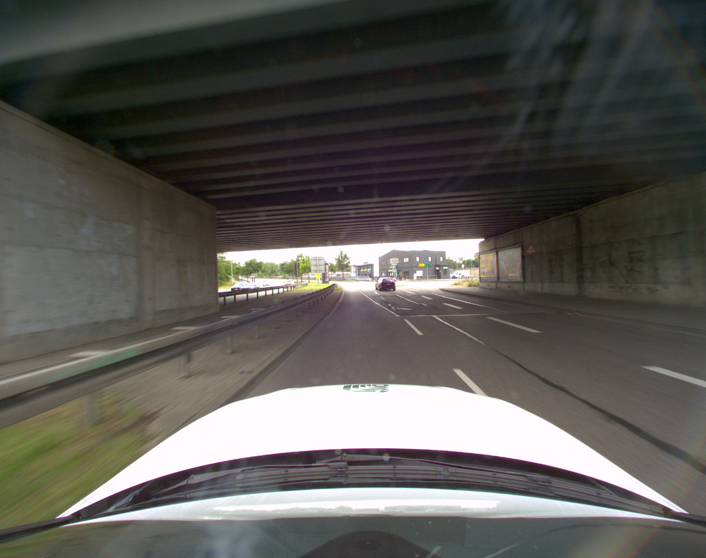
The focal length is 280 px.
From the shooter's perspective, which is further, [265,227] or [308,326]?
[265,227]

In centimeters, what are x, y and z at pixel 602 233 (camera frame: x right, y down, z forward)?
(1243, -223, 1343)

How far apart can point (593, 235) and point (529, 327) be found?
9.95m

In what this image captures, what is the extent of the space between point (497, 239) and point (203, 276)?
23.0 m

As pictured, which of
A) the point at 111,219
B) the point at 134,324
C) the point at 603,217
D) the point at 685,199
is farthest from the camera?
the point at 603,217

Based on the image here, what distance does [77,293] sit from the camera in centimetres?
656

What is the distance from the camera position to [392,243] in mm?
29836

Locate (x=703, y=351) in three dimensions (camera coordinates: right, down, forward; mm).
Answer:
(6815, 1390, 5192)

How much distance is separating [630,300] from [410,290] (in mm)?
18270

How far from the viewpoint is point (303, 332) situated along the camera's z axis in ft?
25.1

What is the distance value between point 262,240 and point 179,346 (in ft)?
75.5

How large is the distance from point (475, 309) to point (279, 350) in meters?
10.1

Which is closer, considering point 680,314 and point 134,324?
point 134,324

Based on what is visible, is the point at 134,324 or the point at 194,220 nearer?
the point at 134,324

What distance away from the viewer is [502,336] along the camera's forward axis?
7.03m

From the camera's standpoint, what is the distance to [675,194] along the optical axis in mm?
10171

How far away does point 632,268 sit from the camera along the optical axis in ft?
39.2

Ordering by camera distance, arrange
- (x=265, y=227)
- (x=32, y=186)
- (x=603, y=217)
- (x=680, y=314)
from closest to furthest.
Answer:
(x=32, y=186)
(x=680, y=314)
(x=603, y=217)
(x=265, y=227)

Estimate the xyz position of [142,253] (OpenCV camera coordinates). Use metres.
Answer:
(-6.18, -0.73, 8.45)

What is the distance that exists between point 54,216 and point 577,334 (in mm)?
12504

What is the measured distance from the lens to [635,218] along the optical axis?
11.7m

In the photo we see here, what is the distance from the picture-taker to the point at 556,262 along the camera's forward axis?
16.8 meters

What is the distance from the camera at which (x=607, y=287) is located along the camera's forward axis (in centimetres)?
1327
